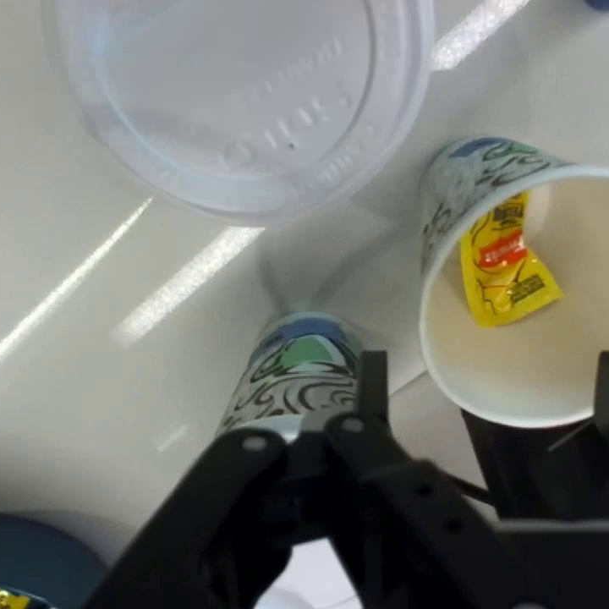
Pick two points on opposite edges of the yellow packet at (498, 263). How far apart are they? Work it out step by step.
Actual size ≈ 3.0 cm
Endpoints: (462, 276), (533, 252)
Size in pixels = √((533 − 462)² + (276 − 252)²) = 75 px
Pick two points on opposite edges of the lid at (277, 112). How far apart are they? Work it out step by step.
Actual size ≈ 7.7 cm
Endpoints: (84, 112), (416, 112)
Size in pixels = 416 − 84 = 332 px
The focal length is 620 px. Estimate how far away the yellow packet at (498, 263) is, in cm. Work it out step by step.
Distance = focal length × actual size ÷ size in pixels = 620 × 3.0 ÷ 75 = 24.8 cm
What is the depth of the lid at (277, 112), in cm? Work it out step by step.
Distance = focal length × actual size ÷ size in pixels = 620 × 7.7 ÷ 332 = 14.4 cm
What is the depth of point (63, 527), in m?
0.373
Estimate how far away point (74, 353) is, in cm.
31.6
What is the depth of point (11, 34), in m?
0.248
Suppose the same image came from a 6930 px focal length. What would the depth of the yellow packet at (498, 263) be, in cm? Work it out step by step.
Distance = focal length × actual size ÷ size in pixels = 6930 × 3.0 ÷ 75 = 277.2 cm
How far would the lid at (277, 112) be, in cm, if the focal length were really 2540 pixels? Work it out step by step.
Distance = focal length × actual size ÷ size in pixels = 2540 × 7.7 ÷ 332 = 58.9 cm
